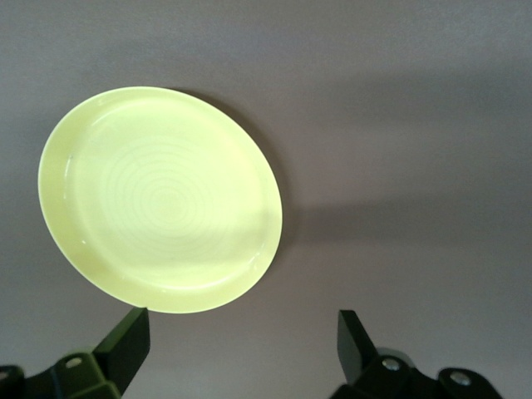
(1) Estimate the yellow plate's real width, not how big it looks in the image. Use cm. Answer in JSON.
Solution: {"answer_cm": 18.4}
